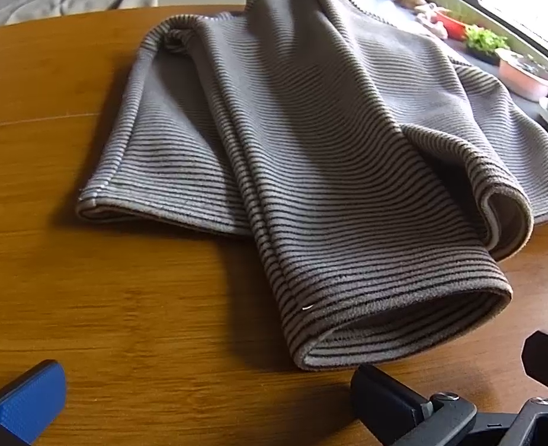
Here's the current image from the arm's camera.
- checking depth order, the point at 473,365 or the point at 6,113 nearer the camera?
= point at 473,365
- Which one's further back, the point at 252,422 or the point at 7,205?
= point at 7,205
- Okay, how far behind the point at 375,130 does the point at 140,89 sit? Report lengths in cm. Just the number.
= 5.1
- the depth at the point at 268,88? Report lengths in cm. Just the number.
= 27.1
